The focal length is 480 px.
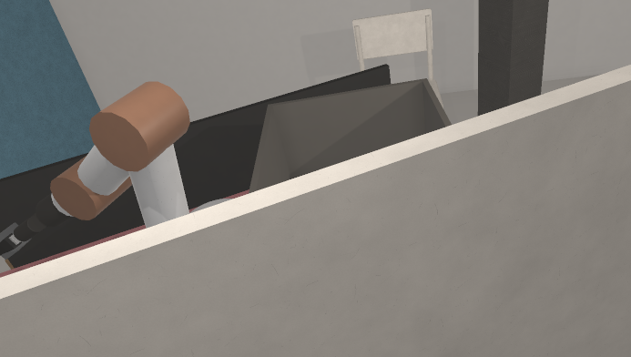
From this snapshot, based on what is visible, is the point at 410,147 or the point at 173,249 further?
the point at 410,147

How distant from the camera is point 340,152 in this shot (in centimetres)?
126.5

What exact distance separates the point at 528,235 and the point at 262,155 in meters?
0.683

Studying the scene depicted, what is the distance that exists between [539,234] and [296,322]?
0.202m

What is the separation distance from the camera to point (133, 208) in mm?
1369

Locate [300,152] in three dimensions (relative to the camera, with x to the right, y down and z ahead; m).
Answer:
(-0.040, -0.069, 1.266)

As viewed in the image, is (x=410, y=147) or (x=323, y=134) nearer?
(x=410, y=147)

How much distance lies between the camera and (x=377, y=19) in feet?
8.447

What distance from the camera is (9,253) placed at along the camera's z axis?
92.3 centimetres

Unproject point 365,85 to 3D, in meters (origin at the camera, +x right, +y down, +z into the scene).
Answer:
(0.151, -0.280, 1.431)

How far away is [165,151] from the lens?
0.643 metres

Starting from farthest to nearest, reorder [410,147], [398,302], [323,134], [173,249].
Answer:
[323,134]
[398,302]
[410,147]
[173,249]

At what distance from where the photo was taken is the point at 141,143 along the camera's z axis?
0.590 metres

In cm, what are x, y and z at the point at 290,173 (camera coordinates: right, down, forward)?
(-6.9, -1.4, 130.0)

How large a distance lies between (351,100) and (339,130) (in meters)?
0.088

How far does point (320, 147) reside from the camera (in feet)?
4.123

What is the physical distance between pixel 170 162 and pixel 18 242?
0.412 m

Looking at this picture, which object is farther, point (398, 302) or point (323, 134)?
point (323, 134)

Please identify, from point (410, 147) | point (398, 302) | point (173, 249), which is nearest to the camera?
point (173, 249)

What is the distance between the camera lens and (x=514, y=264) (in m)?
0.374

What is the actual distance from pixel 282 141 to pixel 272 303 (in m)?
0.958

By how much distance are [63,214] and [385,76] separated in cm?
96.1

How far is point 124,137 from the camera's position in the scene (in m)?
0.595
